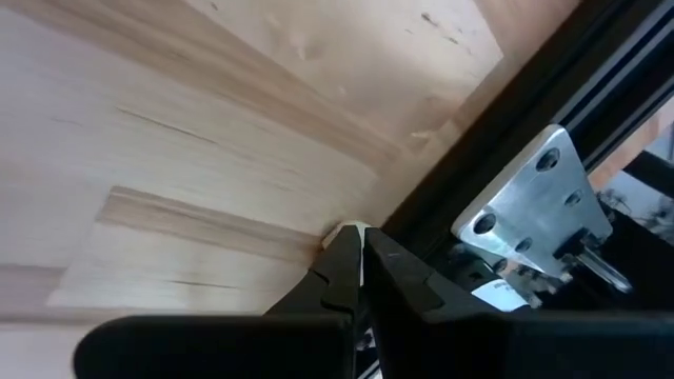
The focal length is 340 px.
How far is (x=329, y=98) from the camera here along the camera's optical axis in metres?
0.090

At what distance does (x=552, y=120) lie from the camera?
110 millimetres

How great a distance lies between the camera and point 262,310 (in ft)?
0.456

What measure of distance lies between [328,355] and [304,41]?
66mm

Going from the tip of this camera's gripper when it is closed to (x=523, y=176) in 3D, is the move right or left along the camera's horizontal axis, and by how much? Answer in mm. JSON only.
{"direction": "right", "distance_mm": 54}

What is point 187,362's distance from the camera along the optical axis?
3.4 centimetres

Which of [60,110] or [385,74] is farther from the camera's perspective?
[385,74]

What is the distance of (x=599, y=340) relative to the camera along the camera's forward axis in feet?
0.113

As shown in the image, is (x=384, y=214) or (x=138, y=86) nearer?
(x=138, y=86)

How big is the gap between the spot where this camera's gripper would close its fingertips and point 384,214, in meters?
0.030

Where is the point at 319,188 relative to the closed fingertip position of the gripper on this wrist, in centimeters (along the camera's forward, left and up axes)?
(0.1, 1.5, 1.8)

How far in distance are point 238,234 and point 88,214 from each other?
0.129ft

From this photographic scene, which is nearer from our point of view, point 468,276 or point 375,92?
point 375,92

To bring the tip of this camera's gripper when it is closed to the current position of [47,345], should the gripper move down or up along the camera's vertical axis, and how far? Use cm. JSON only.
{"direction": "down", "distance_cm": 2.8}

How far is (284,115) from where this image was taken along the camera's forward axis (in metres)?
0.087

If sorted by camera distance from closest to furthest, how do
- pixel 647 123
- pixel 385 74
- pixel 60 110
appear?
pixel 60 110
pixel 385 74
pixel 647 123

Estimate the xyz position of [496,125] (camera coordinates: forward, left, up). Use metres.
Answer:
(0.120, -0.058, 0.022)

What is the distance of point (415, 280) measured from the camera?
7.0 cm

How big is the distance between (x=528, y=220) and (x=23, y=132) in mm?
165

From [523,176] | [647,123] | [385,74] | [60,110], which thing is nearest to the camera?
[60,110]

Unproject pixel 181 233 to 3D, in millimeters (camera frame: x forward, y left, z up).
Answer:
(95, 43, -13)

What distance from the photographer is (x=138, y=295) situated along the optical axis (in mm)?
103

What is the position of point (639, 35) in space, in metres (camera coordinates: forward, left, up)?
(0.106, -0.096, 0.048)

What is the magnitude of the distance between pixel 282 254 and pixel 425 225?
2.13 inches

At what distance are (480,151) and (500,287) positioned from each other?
0.051 meters

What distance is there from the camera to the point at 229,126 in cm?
8.2
